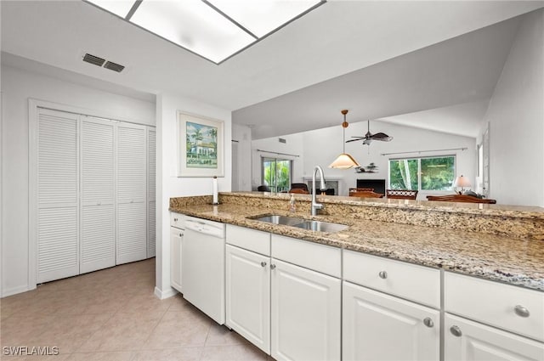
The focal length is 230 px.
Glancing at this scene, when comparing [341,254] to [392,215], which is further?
[392,215]

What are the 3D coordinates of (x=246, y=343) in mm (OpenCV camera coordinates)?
(-182, 1187, 1685)

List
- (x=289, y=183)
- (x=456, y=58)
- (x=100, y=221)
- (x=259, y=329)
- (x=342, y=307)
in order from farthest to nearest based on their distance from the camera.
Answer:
(x=289, y=183)
(x=100, y=221)
(x=456, y=58)
(x=259, y=329)
(x=342, y=307)

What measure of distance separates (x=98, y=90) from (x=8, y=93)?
801 mm

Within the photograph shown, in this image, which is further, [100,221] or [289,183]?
[289,183]

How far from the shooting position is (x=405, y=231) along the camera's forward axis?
1.31 m

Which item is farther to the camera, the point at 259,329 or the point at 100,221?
the point at 100,221

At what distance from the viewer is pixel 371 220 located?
1.65 meters

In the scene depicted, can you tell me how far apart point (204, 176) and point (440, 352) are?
8.08 feet

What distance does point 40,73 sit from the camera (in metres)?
2.51

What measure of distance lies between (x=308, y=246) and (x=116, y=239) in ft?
9.73

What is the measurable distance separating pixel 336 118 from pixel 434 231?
370 cm

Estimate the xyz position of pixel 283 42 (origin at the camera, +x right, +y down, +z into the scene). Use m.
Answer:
(0.08, -0.93, 1.57)

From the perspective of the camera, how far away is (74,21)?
53.7 inches

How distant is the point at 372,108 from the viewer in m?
3.90

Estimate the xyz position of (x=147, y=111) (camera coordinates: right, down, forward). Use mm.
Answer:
(-1797, -994, 3344)

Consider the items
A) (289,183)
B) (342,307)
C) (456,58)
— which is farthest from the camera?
(289,183)

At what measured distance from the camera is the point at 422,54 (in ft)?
7.15

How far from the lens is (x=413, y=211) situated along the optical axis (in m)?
1.48

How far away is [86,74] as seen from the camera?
2.03 metres

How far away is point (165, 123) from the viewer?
2.40 meters

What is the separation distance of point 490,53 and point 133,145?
4.17 m

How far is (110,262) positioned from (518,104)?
4.46 metres
